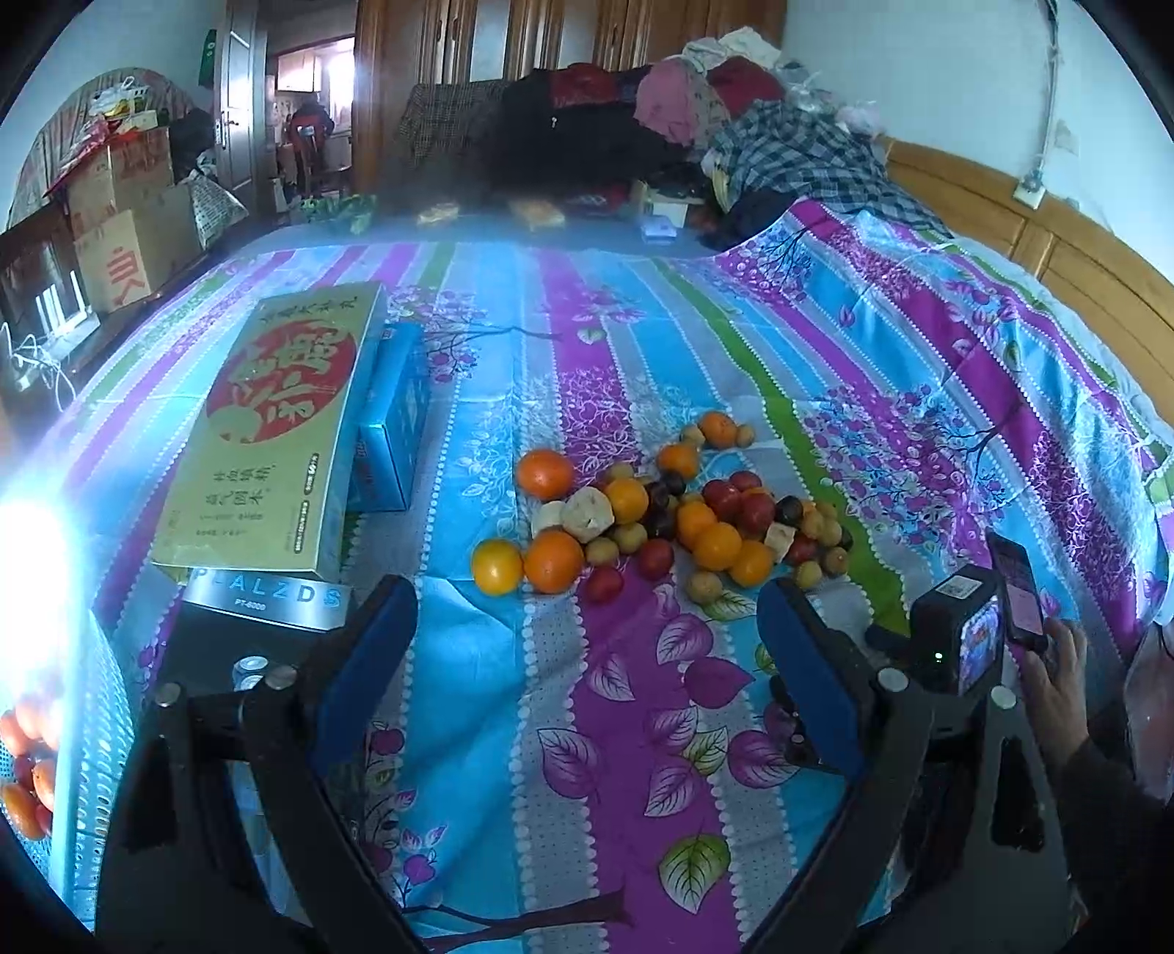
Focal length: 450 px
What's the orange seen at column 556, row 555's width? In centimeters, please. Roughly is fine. 4 centimeters.
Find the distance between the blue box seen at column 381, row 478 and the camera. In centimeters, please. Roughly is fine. 30 centimeters.
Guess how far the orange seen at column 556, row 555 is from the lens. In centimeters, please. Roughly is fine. 29 centimeters.
